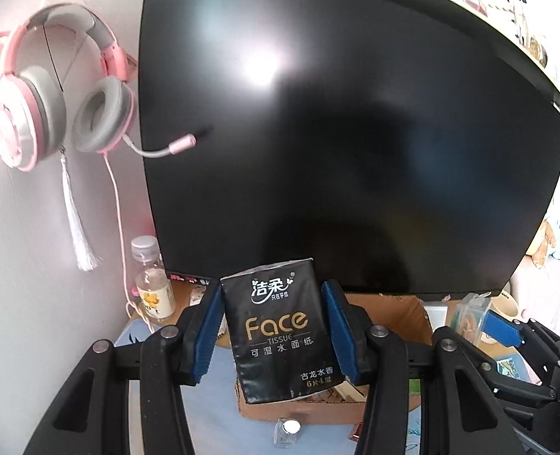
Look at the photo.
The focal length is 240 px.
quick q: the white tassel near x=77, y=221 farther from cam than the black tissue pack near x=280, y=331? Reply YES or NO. YES
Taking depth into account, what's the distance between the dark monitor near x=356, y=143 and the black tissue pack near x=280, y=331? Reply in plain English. About 18.0 centimetres, straight-line.
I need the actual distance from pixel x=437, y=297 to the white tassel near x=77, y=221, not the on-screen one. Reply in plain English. Just about 53.3 centimetres.
